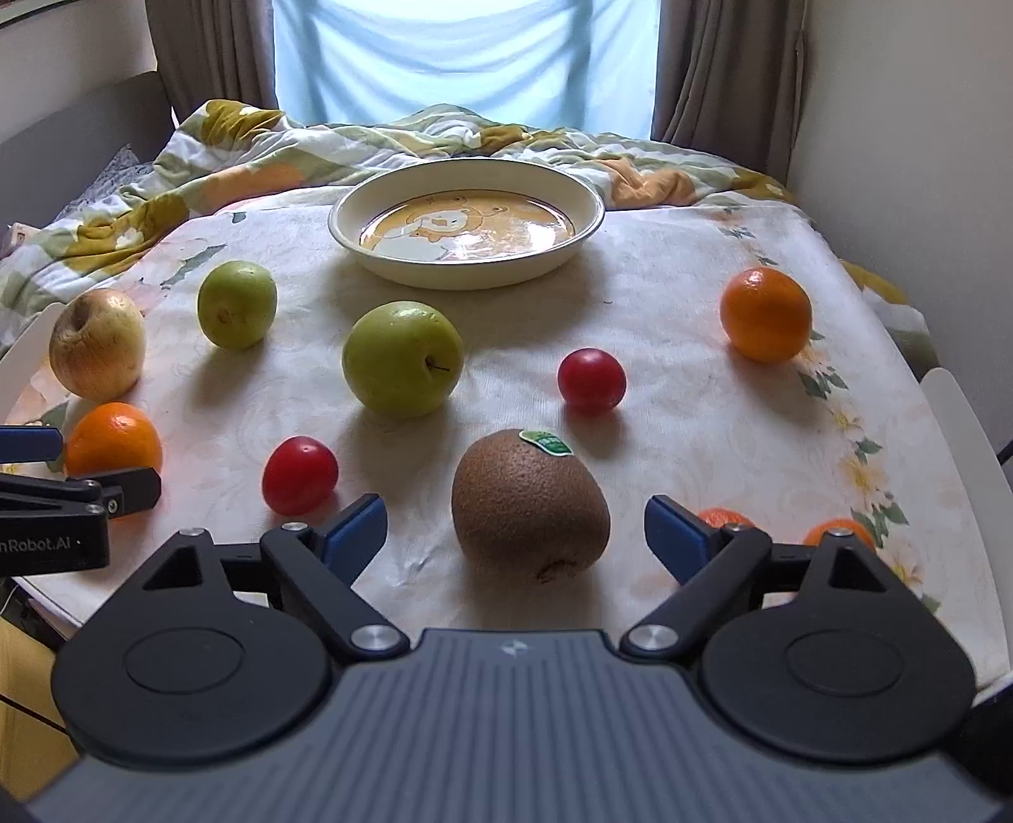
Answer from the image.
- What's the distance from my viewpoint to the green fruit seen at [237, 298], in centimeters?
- 22.2 cm
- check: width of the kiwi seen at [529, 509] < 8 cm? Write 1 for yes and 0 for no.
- 1
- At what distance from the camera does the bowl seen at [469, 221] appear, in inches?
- 13.6 in
